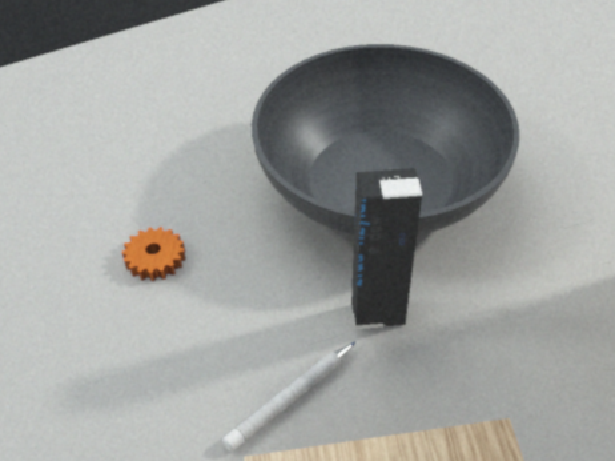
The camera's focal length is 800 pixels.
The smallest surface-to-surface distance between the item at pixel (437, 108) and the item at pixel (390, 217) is 1.6 centimeters.
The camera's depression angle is 47°.
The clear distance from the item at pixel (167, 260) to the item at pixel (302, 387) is 10.6 centimeters.
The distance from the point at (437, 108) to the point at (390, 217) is 18.5 centimeters.
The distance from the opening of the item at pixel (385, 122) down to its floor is 4.5 centimeters.
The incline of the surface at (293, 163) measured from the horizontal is 41°.
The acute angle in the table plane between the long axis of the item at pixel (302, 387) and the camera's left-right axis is 43°.
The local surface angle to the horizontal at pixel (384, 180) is 0°.
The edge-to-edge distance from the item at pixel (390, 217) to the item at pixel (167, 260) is 10.4 centimeters.
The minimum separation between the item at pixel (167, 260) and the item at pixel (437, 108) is 6.3 centimeters.
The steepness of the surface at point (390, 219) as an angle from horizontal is 90°.
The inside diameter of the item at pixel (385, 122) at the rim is 15.3 centimeters.
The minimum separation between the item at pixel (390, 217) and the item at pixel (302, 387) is 1.1 centimeters.
